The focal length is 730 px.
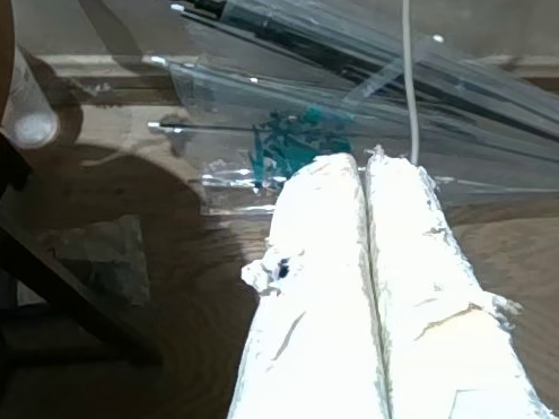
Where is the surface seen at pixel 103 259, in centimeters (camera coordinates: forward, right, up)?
(82.4, -19.9, -5.7)

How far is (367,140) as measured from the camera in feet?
2.39

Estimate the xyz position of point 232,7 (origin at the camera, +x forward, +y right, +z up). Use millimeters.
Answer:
(665, -43, 183)

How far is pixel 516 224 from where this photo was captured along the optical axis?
0.78 m

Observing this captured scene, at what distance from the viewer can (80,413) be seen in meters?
0.76

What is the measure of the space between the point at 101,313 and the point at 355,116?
29.9cm

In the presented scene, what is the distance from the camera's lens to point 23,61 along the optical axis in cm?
83.1

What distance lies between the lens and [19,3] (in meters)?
0.77

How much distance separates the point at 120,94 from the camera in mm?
903

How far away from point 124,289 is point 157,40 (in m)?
0.28

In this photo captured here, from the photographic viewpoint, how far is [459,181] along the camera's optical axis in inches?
29.48

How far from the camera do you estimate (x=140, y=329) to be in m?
0.80

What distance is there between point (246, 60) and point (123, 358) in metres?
0.33

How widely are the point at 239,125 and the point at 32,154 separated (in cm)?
30.6

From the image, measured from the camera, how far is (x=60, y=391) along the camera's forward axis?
2.528 feet

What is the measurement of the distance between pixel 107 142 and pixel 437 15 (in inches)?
16.59

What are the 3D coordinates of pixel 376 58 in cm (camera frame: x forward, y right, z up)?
(67.9, 9.1, 14.0)

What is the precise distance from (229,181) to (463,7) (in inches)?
11.72
